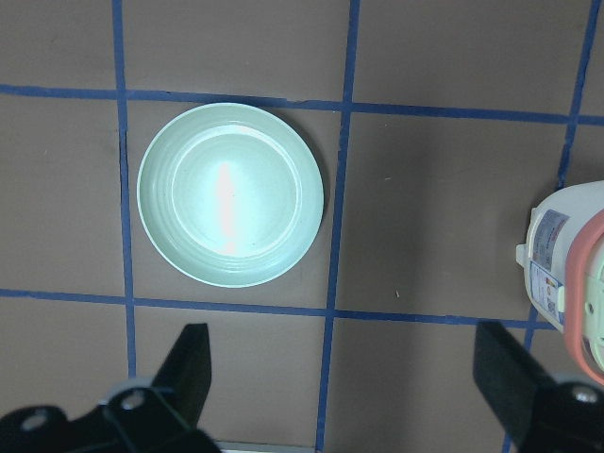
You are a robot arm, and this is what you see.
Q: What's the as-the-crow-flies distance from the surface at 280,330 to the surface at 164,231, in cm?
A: 17.8 centimeters
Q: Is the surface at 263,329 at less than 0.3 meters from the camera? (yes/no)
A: no
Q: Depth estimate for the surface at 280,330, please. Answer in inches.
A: 20.5 inches
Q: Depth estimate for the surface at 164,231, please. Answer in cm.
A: 49.3 centimeters
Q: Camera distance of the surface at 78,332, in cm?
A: 52.7 centimeters
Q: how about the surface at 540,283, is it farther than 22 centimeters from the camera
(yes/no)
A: yes
